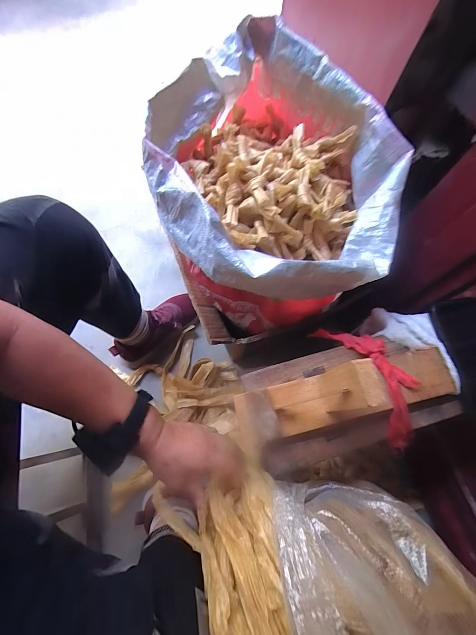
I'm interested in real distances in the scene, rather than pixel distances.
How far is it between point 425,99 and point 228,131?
0.271m

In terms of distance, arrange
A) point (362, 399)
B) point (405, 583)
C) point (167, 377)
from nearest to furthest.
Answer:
point (362, 399)
point (405, 583)
point (167, 377)

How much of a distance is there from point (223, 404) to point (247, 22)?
0.668 metres

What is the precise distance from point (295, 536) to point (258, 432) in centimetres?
11.3

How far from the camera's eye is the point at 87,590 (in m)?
0.272

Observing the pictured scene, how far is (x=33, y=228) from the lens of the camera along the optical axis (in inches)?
11.88

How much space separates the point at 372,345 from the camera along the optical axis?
1.170ft

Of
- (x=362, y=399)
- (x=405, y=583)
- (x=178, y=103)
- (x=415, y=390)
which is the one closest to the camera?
(x=362, y=399)

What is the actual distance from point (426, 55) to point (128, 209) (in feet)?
3.876

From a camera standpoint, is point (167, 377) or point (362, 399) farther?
point (167, 377)

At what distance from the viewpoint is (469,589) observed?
271mm

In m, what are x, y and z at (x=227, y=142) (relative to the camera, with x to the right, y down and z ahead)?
(-0.017, -0.263, 0.409)

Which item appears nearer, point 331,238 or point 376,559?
point 376,559

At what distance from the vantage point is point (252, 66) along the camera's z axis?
416mm

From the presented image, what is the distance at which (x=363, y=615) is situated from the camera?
0.273 meters

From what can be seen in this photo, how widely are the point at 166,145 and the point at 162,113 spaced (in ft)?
0.144

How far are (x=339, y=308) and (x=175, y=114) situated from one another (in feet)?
1.386

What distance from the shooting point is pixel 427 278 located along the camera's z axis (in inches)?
17.58

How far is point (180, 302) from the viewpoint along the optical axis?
2.444 feet

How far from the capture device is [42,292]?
371mm

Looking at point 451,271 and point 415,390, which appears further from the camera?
point 451,271

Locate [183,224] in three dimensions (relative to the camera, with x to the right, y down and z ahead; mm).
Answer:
(-71, -121, 355)

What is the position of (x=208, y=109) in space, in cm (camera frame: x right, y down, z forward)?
(-4.3, -30.3, 39.5)
